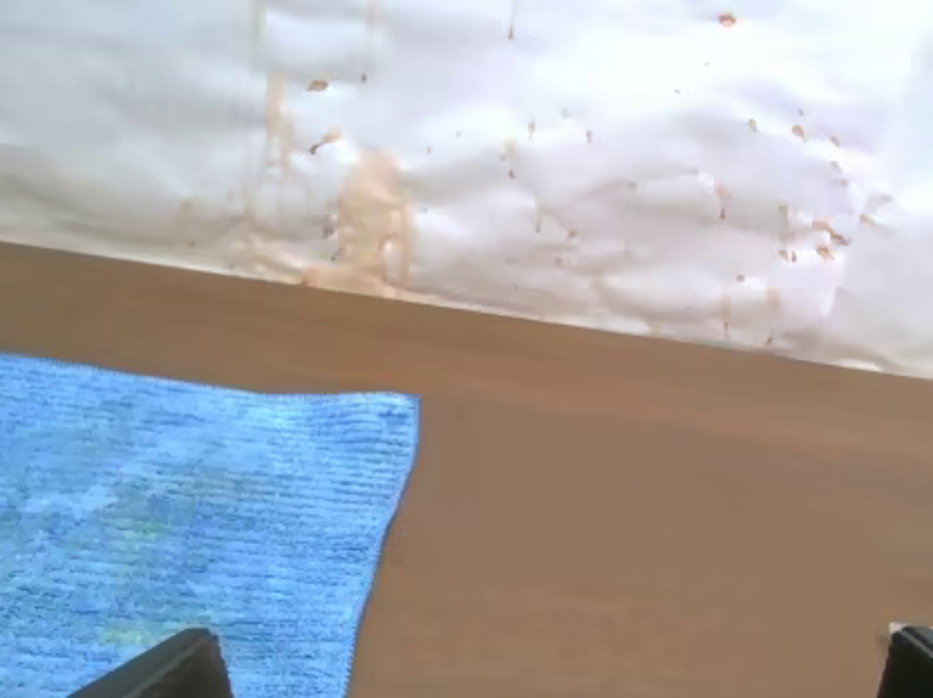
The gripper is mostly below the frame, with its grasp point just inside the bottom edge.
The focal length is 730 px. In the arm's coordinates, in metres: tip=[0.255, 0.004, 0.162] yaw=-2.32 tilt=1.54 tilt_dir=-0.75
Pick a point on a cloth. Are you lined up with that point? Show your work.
Cloth: at (83, 538)
Spot straight below the gripper: below the image
Offset right in the image ≈ -0.193 m
Offset up in the image ≈ 0.177 m
Image right, in the arm's axes = (cos(yaw), sin(yaw)) = (cos(-2.32), sin(-2.32)) = (-0.681, -0.732)
Image up, in the arm's axes = (-sin(yaw), cos(yaw)) = (0.732, -0.681)
Move = offset right × image right + offset up × image up = -0.193 × (-0.681, -0.732) + 0.177 × (0.732, -0.681) = (0.261, 0.021) m
Target = tip + move = (0.255, 0.004) + (0.261, 0.021) = (0.516, 0.025) m
Length of the move = √(0.261² + 0.021²) = 0.262 m
Lined up (within 0.02 m)? 0.262 ≥ 0.02, so no
